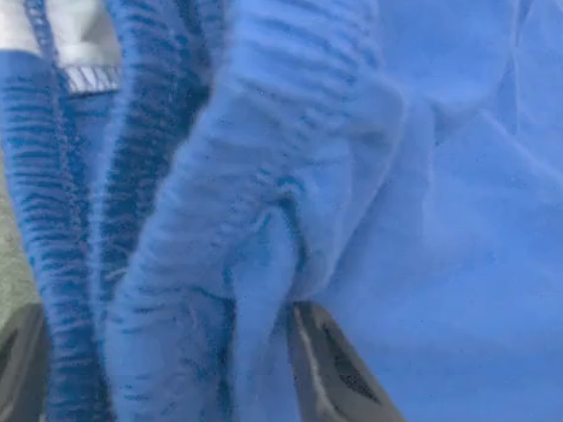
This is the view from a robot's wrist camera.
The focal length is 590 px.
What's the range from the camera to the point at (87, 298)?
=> 0.099 meters.
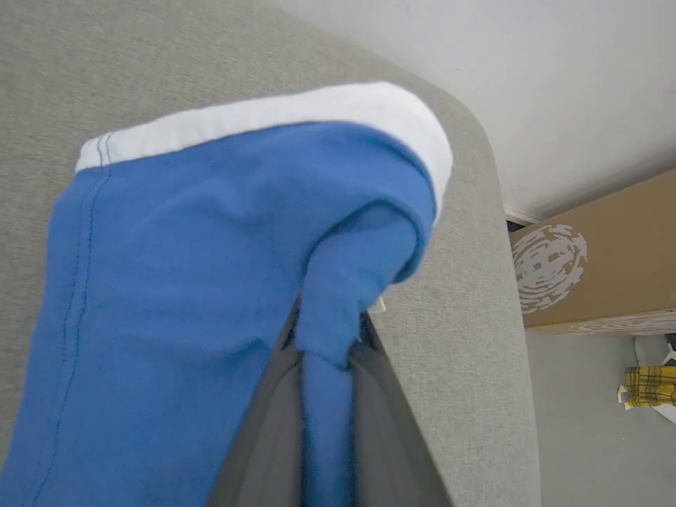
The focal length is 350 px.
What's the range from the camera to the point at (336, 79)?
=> 0.307 meters.
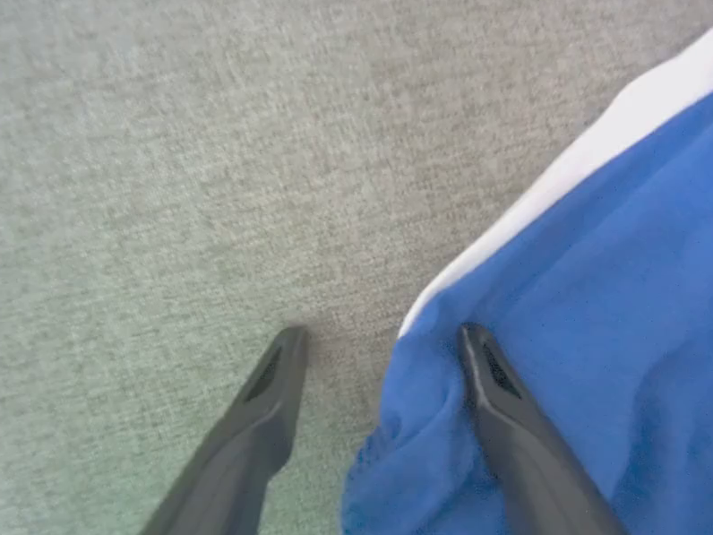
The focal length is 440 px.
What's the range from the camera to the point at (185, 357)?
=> 0.097 meters.
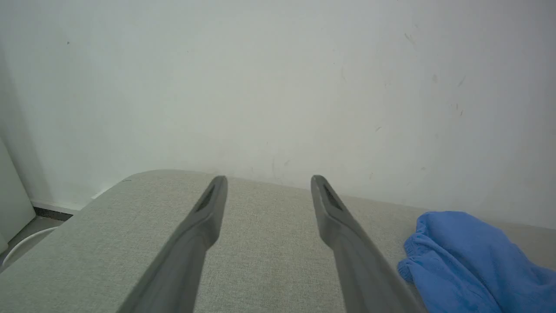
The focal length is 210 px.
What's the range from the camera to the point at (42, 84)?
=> 0.520 meters.
